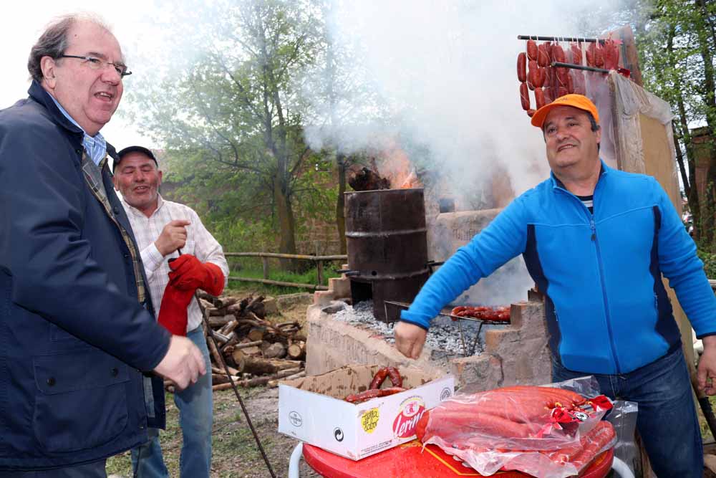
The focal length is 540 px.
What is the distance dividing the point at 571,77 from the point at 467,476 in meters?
3.74

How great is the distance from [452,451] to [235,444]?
365cm

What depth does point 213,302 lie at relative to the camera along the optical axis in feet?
29.2

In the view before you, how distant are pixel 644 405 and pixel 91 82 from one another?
251cm

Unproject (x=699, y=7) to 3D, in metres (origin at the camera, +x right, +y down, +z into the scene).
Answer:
(7.68, -5.20, 12.08)

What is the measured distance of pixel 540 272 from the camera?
7.57 ft

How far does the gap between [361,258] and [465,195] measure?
2.02m

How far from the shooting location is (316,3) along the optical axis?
48.2ft

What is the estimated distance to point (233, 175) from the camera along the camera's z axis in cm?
1653

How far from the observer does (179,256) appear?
3252 millimetres

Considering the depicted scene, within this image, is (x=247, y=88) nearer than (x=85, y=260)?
No

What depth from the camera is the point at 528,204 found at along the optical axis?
2322mm

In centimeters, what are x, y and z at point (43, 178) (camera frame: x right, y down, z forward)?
(-89, -17, 152)

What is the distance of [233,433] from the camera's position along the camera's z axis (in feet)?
16.7

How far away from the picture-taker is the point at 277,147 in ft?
52.1

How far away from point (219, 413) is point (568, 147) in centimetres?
460

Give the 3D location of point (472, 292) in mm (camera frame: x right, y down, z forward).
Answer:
(1307, 611, 6113)

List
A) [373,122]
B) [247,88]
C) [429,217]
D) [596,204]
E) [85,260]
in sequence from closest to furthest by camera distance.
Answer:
[85,260] < [596,204] < [429,217] < [373,122] < [247,88]

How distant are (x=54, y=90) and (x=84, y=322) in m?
0.84

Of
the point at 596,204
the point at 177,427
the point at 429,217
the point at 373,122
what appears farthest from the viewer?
the point at 373,122

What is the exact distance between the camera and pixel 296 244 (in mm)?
18359

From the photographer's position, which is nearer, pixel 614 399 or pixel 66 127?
pixel 66 127
